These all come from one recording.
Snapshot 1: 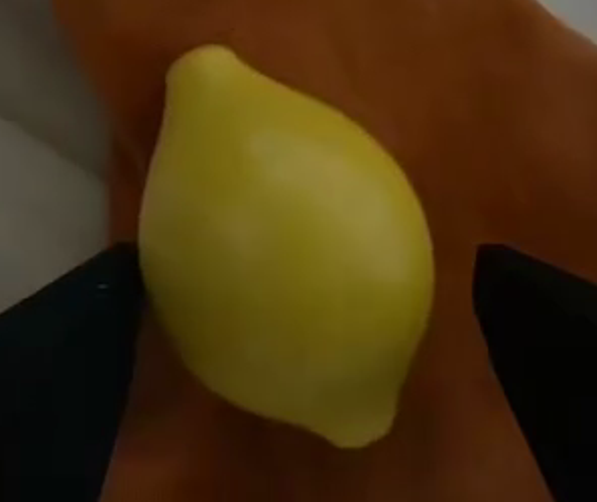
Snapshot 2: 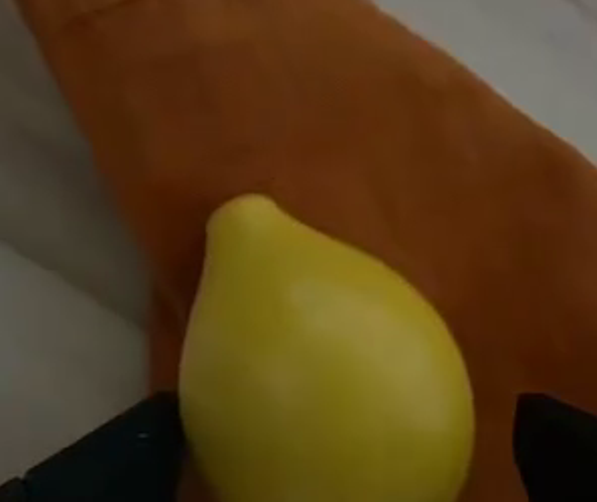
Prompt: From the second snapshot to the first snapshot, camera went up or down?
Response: down

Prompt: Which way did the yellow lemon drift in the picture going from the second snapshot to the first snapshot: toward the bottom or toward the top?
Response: toward the top

